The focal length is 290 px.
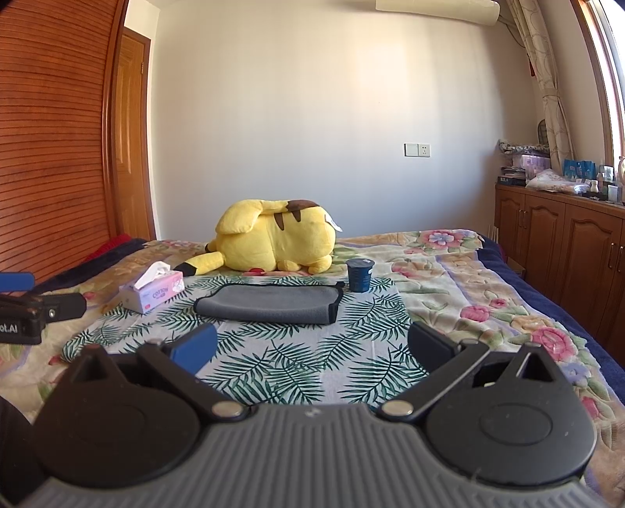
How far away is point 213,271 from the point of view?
84.6 centimetres

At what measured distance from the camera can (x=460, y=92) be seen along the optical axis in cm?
151.6

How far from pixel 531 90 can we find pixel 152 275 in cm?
245.9

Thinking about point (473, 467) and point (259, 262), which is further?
point (259, 262)

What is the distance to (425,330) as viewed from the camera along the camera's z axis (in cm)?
10.6

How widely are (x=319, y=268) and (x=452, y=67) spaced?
5.576ft

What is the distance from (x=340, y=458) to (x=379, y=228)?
6.166 feet

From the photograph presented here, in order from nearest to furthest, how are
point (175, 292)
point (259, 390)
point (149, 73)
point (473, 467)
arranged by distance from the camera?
point (473, 467)
point (259, 390)
point (175, 292)
point (149, 73)

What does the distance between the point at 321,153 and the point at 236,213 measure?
3.588 ft

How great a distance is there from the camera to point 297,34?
1526mm

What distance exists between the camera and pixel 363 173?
1.771 m

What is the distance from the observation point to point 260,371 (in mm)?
394

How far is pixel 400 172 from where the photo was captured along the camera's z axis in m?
1.738

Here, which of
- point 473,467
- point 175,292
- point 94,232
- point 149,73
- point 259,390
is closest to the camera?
point 473,467

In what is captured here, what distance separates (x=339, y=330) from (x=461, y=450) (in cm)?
47.5

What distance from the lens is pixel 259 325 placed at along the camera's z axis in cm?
52.8

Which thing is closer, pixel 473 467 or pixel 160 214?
pixel 473 467

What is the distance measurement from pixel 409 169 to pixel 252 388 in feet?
5.595

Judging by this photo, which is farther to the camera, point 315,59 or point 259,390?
point 315,59

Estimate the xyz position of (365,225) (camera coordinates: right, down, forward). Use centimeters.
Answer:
(33.2, -20.7, 186.8)

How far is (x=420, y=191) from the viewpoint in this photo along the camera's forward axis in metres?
1.754

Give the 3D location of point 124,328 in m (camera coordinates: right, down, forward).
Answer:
(-0.394, 0.148, 0.495)

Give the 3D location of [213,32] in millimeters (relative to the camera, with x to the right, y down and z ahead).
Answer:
(-745, -1654, 1554)
